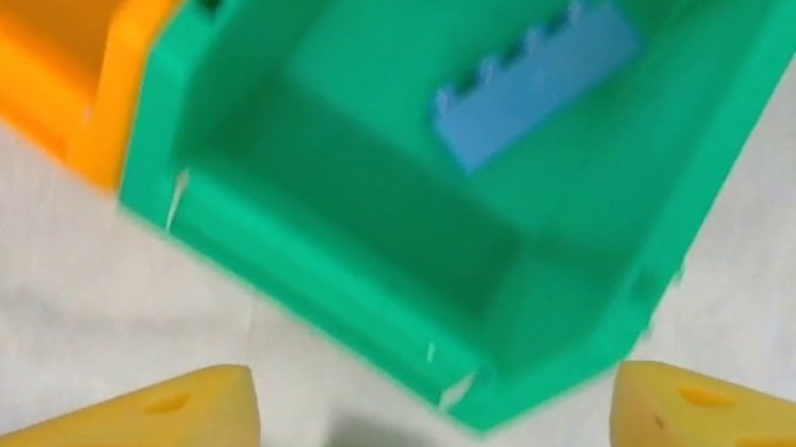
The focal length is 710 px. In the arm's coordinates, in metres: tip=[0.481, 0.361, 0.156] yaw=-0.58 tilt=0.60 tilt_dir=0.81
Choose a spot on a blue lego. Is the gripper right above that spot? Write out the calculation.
Blue lego: at (575, 54)
Where the gripper would land: (390, 315)
Offset right in the image ≈ 0.054 m
Offset up in the image ≈ 0.071 m
Image right, in the arm's axes = (cos(yaw), sin(yaw)) = (cos(-0.58), sin(-0.58)) = (0.836, -0.548)
Image up, in the arm's axes = (-sin(yaw), cos(yaw)) = (0.548, 0.836)
Move = offset right × image right + offset up × image up = 0.054 × (0.836, -0.548) + 0.071 × (0.548, 0.836) = (0.084, 0.030) m
Target = tip + move = (0.481, 0.361) + (0.084, 0.030) = (0.565, 0.391) m
Length of the move = √(0.084² + 0.030²) = 0.089 m
Lined up (within 0.02 m)? 0.089 ≥ 0.02, so no
